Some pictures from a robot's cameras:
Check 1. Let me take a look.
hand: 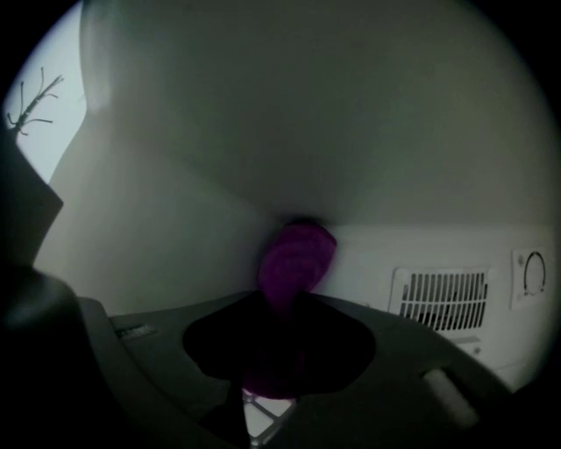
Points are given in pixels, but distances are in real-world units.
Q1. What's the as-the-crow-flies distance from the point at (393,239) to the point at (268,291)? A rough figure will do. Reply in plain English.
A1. Somewhere around 4in.

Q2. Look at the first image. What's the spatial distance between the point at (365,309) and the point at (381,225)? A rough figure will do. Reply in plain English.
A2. About 3in apart.

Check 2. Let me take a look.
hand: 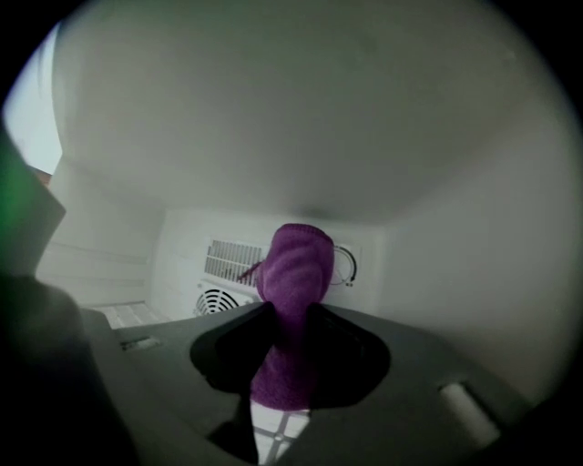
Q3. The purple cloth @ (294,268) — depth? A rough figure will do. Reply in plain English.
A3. About 4in from the camera.

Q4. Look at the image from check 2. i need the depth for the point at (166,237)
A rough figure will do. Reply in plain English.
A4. The camera is 8in from the point at (166,237).

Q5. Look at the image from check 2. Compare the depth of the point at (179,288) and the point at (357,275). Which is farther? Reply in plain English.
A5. That's the point at (179,288).

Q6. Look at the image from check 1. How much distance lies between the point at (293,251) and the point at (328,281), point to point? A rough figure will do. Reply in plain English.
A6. Around 2in, point to point.

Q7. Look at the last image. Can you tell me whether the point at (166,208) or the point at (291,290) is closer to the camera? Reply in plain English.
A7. It's the point at (291,290).

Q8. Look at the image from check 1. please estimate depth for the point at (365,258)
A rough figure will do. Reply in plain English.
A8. It's about 4in away.

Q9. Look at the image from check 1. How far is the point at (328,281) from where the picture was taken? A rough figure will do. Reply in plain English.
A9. Roughly 5in from the viewpoint.

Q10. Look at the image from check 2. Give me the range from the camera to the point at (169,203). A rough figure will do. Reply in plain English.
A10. 7in.

